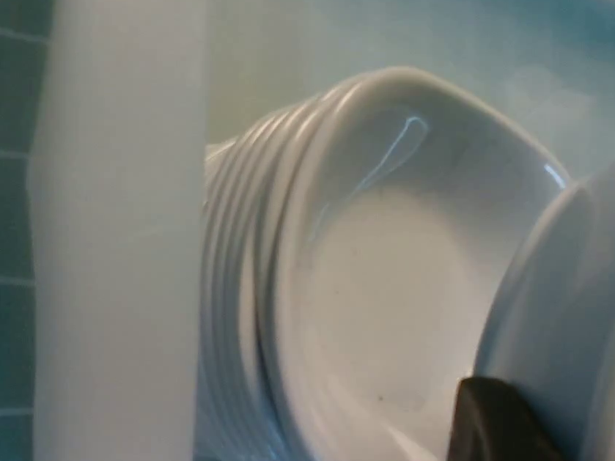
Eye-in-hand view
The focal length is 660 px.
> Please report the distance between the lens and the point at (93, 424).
Somewhere near 0.131 meters.
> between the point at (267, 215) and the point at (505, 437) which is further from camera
The point at (267, 215) is deeper.
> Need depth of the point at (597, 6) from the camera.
The depth is 0.544 meters.
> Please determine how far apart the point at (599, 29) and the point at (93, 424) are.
~0.562 meters
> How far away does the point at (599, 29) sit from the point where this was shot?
Depth: 0.571 meters.
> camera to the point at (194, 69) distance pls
Around 0.158 meters.
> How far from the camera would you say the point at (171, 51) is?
The depth is 0.156 meters.
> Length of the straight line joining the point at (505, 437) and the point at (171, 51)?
About 0.114 meters, straight-line.
